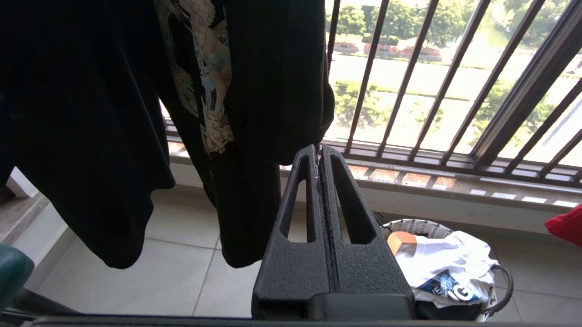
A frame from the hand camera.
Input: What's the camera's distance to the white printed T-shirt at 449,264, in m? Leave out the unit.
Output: 0.76
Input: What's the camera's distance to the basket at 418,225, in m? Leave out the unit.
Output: 0.86
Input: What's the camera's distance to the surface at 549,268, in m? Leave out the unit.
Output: 1.31
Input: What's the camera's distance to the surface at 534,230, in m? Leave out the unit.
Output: 1.35
